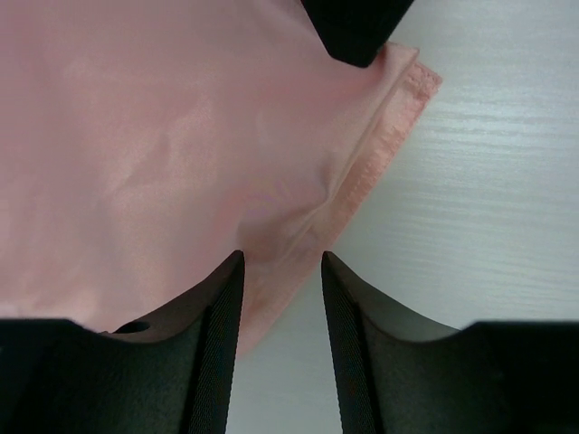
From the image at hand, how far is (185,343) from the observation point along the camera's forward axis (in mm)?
63

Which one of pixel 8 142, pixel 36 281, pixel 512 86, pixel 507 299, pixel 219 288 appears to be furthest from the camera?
pixel 36 281

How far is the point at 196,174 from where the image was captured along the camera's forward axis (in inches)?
6.58

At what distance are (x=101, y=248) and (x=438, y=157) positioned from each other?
17.7 cm

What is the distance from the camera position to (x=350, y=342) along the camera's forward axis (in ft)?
0.29

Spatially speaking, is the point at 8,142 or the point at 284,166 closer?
the point at 284,166

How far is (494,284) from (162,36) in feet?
0.59

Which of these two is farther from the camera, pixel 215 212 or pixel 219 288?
pixel 215 212

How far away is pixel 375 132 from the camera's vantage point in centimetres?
14.6

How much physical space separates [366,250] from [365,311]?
7.8 centimetres

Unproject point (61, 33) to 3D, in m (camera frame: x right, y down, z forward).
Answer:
(-0.106, -0.086, 0.163)

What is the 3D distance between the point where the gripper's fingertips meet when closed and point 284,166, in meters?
0.04

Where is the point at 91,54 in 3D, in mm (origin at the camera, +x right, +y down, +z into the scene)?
(-92, -76, 162)

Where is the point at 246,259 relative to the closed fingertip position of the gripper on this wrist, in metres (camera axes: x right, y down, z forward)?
(-0.018, 0.002, 0.024)

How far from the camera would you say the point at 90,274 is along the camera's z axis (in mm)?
202

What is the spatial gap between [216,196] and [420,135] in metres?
0.09

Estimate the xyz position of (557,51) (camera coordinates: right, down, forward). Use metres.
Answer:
(0.094, -0.059, 0.123)

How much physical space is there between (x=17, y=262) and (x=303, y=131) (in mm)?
191

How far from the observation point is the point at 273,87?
14.7 cm

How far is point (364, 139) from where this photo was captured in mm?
146

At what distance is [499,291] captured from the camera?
6.06 inches

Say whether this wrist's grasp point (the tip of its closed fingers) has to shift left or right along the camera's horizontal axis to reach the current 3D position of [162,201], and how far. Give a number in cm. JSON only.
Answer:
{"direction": "left", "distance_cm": 6.0}

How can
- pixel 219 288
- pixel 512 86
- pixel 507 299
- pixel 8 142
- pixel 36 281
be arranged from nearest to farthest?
pixel 219 288, pixel 512 86, pixel 507 299, pixel 8 142, pixel 36 281

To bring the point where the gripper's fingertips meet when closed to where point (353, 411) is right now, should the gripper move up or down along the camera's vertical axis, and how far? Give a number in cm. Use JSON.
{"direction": "down", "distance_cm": 2.8}

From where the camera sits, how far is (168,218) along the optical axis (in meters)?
0.18

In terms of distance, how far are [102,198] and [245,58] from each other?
0.10 meters

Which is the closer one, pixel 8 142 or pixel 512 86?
pixel 512 86
